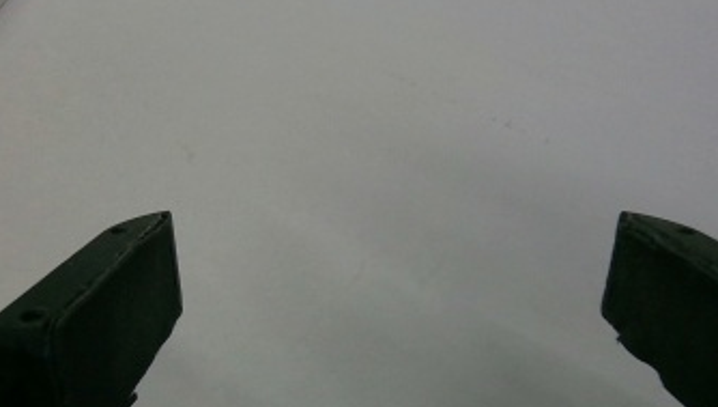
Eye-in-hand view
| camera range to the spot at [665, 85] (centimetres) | 18.5 |
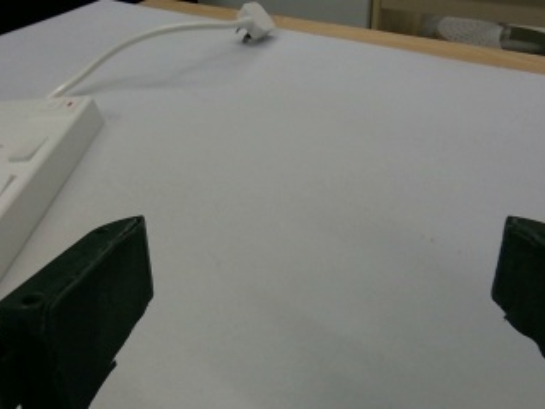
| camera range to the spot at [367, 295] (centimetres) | 18.0 |
